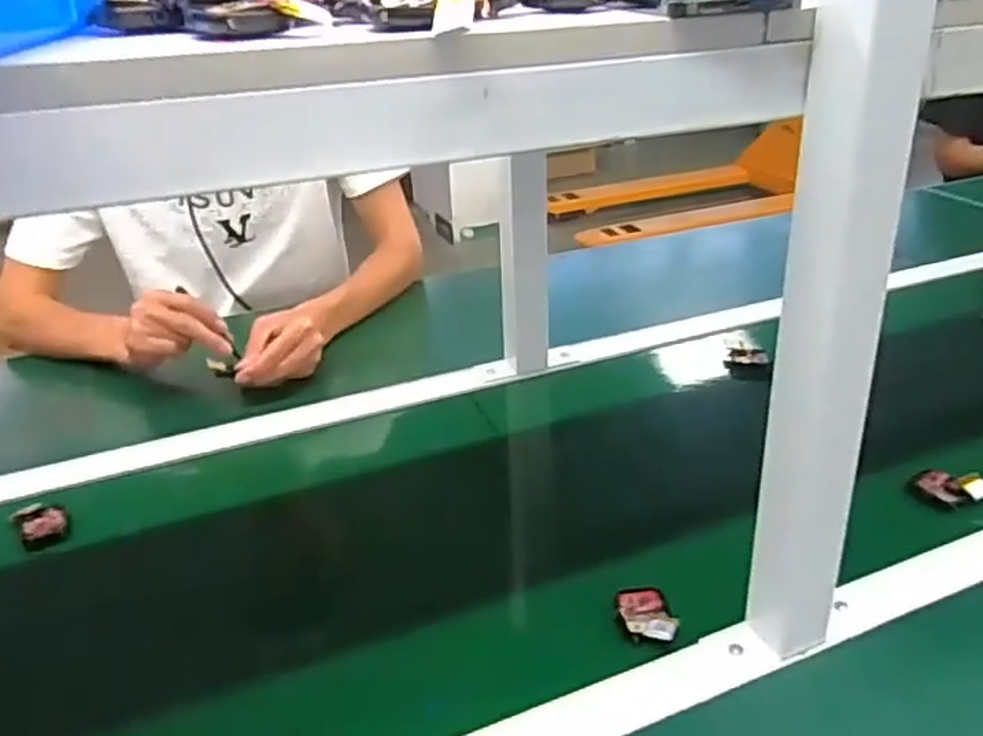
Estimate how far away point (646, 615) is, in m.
0.58
